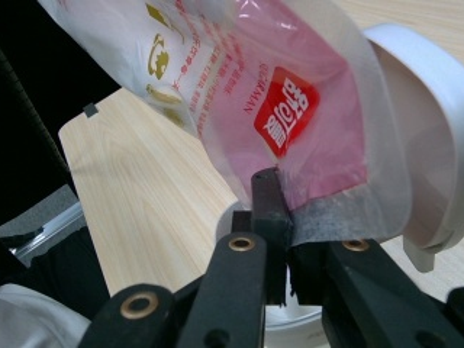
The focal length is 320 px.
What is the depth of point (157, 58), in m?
0.15
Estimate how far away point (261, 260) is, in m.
0.07
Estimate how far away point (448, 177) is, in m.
0.09
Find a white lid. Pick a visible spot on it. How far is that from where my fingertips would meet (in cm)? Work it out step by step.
Where the fingertips would meet: pixel (278, 192), depth: about 11.2 cm
White lid: pixel (447, 145), depth: about 8.3 cm
Forward = object depth - fingertip depth = 8.3 - 11.2 = -2.9 cm
Right of the fingertips: about 4.3 cm
Down from the fingertips: about -1.4 cm
Distance = sqrt(forward^2 + right^2 + down^2) = sqrt((-2.9)^2 + 4.3^2 + (-1.4)^2) = 5.4 cm
